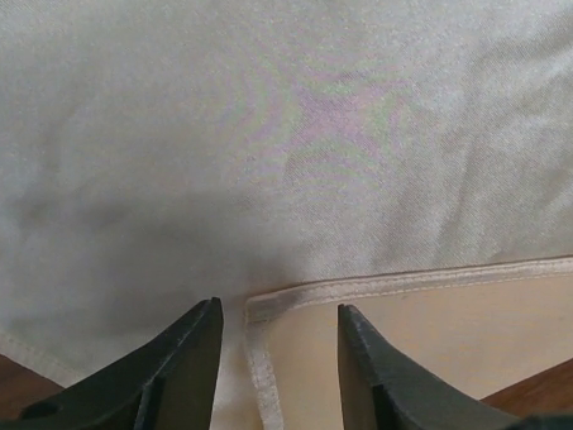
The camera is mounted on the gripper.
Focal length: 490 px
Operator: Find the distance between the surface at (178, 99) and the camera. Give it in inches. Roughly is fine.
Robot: 6 inches.
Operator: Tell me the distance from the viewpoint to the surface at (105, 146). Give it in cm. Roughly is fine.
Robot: 14 centimetres.
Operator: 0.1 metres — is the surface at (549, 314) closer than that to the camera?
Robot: No.
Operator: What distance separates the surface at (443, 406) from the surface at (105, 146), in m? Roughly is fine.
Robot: 0.11 metres.
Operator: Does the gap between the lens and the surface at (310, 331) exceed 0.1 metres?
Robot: Yes.
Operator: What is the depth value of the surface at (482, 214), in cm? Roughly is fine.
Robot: 17 centimetres.
